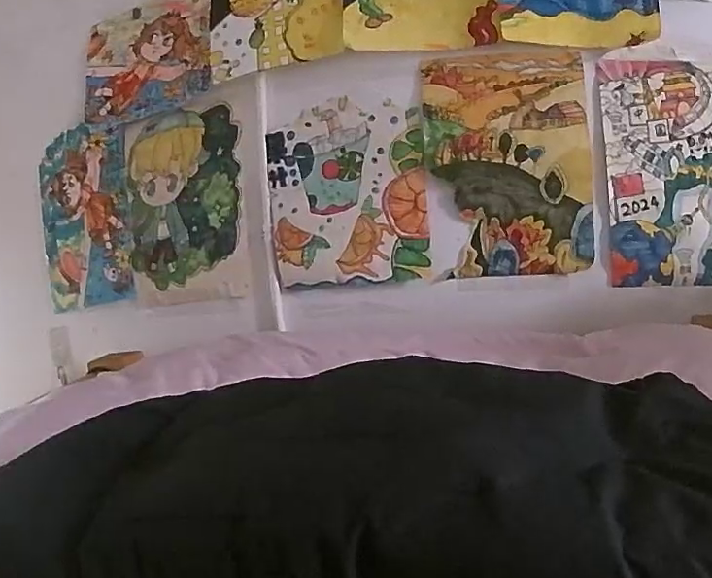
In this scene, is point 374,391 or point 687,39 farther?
point 687,39

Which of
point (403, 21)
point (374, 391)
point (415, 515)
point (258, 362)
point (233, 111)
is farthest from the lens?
point (233, 111)

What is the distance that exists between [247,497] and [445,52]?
32.17 inches

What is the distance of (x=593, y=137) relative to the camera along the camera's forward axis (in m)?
0.853

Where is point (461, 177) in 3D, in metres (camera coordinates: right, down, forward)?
(0.159, -0.178, 0.915)

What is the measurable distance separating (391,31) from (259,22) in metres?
0.230

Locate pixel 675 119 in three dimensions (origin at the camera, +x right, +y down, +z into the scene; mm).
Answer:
(477, -291, 814)

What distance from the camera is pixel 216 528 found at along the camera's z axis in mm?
255

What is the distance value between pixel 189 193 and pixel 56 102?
42.3cm

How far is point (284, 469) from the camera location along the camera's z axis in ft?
0.904

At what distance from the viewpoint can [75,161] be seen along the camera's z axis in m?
1.110

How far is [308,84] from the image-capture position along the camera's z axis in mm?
965

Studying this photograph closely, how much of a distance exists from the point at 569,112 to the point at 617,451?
0.699m

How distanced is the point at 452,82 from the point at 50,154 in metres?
0.821

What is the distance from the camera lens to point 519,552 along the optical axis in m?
0.205

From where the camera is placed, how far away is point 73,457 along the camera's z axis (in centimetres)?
37.5

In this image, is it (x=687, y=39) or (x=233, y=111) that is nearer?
(x=687, y=39)

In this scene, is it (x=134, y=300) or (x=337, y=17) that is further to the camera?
(x=134, y=300)

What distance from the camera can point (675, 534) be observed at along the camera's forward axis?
0.200 m

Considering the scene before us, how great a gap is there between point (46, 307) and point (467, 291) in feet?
2.896

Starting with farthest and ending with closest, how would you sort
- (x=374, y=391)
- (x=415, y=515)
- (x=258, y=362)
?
(x=258, y=362)
(x=374, y=391)
(x=415, y=515)

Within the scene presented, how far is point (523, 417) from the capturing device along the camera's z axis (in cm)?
31.2

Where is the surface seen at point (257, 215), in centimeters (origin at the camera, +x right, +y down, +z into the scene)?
(-16.9, -12.9, 100.9)
